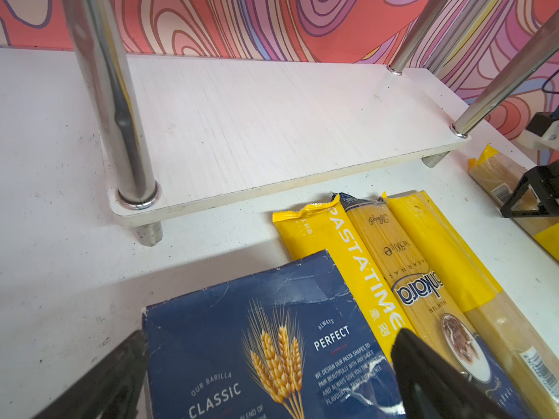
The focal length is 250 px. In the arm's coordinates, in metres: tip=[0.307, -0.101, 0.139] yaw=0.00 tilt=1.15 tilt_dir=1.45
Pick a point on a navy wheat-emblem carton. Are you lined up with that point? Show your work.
Navy wheat-emblem carton: at (265, 352)
Where the gripper would land if lowered vertically: (241, 371)
Error right in the image ≈ 0.014 m
Error up in the image ≈ 0.009 m
Image right, in the arm's axes = (cos(yaw), sin(yaw)) = (cos(0.00), sin(0.00)) = (1.000, 0.000)
Image up, in the arm's axes = (-sin(yaw), cos(yaw)) = (0.000, 1.000)
Move = error right · image right + error up · image up = 0.014 · (1.000, 0.000) + 0.009 · (0.000, 1.000) = (0.014, 0.009) m
Target = tip + move = (0.307, -0.101) + (0.014, 0.009) = (0.321, -0.092) m
Length of the move = √(0.014² + 0.009²) = 0.017 m
Lined up (within 0.02 m)? 0.017 < 0.02, so yes
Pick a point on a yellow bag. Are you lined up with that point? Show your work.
Yellow bag: at (314, 229)
Where the gripper would land if lowered vertically: (241, 371)
Error right in the image ≈ 0.076 m
Error up in the image ≈ 0.124 m
Image right, in the arm's axes = (cos(yaw), sin(yaw)) = (cos(0.00), sin(0.00)) = (1.000, 0.000)
Image up, in the arm's axes = (-sin(yaw), cos(yaw)) = (0.000, 1.000)
Move = error right · image right + error up · image up = 0.076 · (1.000, 0.000) + 0.124 · (0.000, 1.000) = (0.076, 0.124) m
Target = tip + move = (0.307, -0.101) + (0.076, 0.124) = (0.383, 0.023) m
Length of the move = √(0.076² + 0.124²) = 0.145 m
Lined up (within 0.02 m)? 0.145 ≥ 0.02, so no
